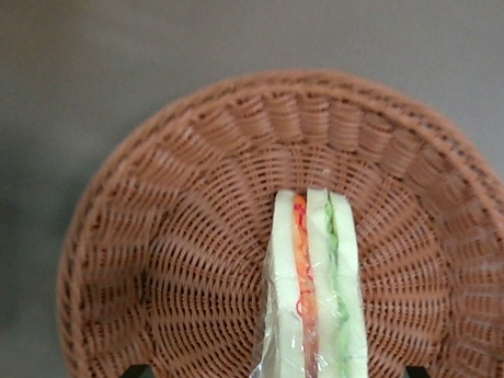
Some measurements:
Q1. Which way should a virtual pan shift the view, right or left, so that the basket at (168, 241) drifts toward the centre?
A. left
B. right
A1. A. left

Q2. Is it true that the part of the basket at (168, 241) is anywhere but the right half of the image?
A. no
B. yes
A2. B. yes

